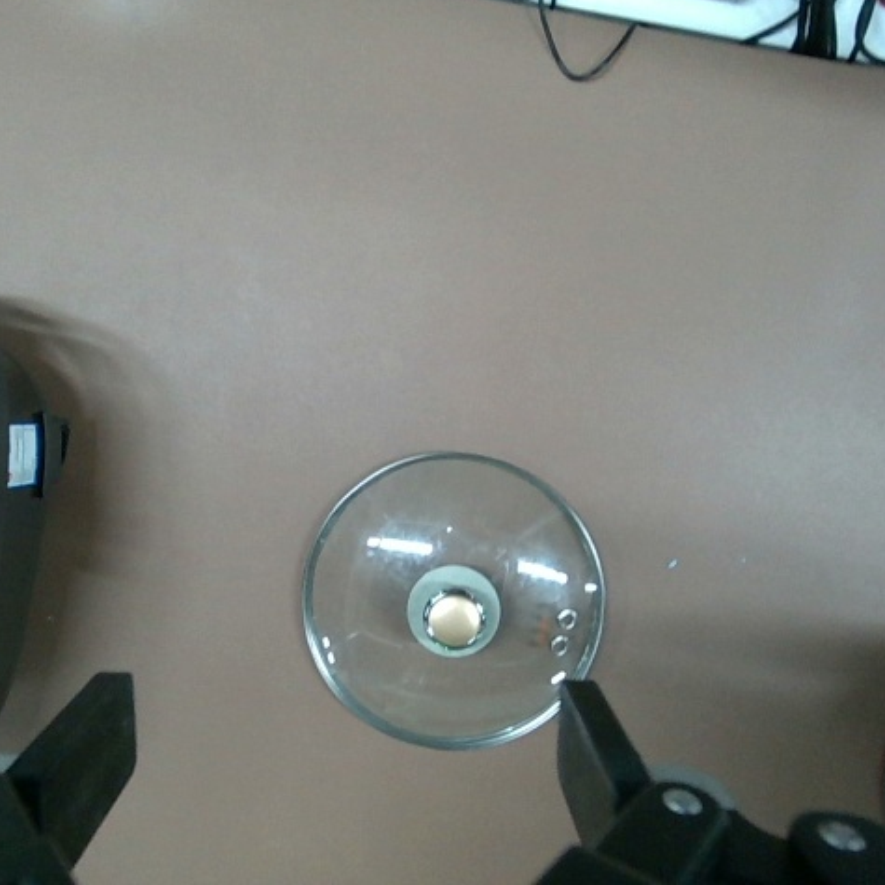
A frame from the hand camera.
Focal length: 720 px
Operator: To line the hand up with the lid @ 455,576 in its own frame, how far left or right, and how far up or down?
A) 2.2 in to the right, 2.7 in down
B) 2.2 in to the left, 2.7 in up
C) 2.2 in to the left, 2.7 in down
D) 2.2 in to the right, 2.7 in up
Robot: A)
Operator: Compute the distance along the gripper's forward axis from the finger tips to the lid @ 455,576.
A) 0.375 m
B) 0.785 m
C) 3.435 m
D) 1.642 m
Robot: A)
